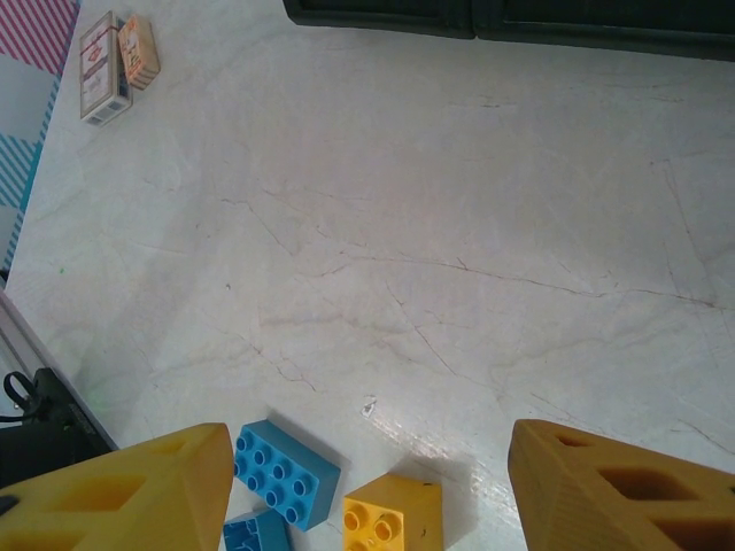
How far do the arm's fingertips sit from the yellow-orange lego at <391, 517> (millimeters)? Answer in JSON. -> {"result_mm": 117}
